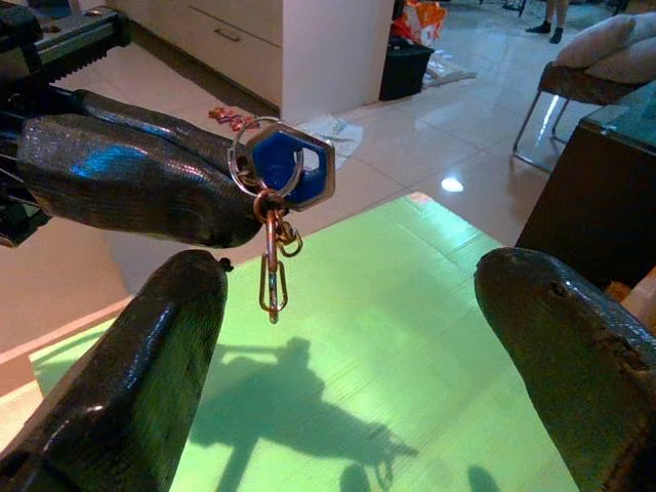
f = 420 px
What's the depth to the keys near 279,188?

I'd estimate 106 millimeters.

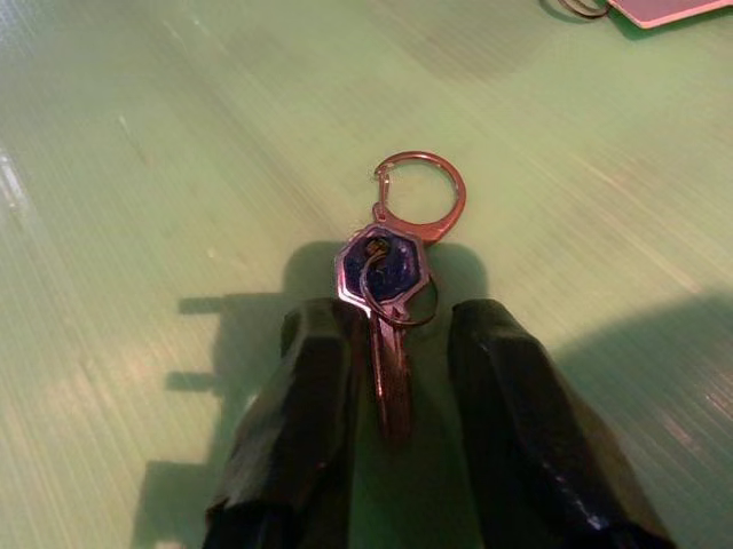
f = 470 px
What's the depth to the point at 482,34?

I'd estimate 137 millimeters.

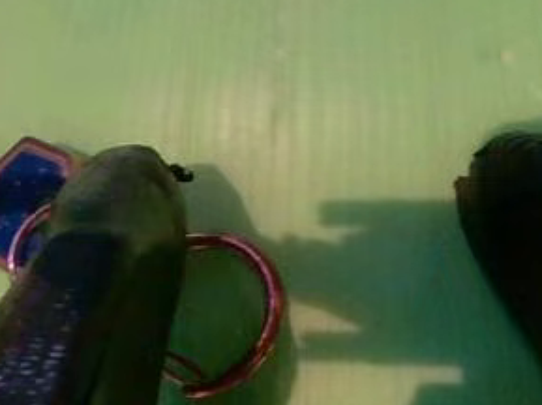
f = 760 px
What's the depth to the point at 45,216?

I'd estimate 112 millimeters.

